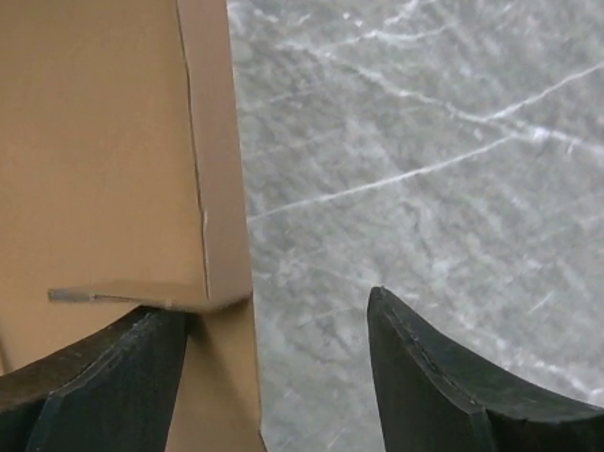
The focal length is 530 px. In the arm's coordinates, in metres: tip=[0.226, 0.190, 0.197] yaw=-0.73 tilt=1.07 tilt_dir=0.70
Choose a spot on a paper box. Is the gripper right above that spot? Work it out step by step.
Paper box: pixel (45, 141)
Spot straight below the gripper: (214, 316)
Error right in the picture ≈ -0.073 m
Error up in the picture ≈ 0.054 m
Picture right, in the arm's axes = (cos(yaw), sin(yaw)) = (cos(-0.73), sin(-0.73)) = (0.745, -0.667)
Picture up, in the arm's axes = (-sin(yaw), cos(yaw)) = (0.667, 0.745)
Move = error right × picture right + error up × picture up = -0.073 × (0.745, -0.667) + 0.054 × (0.667, 0.745) = (-0.018, 0.089) m
Goal = tip + move = (0.226, 0.190) + (-0.018, 0.089) = (0.208, 0.279) m
Length of the move = √((-0.018)² + 0.089²) = 0.091 m
Lined up (within 0.02 m)? 0.091 ≥ 0.02, so no
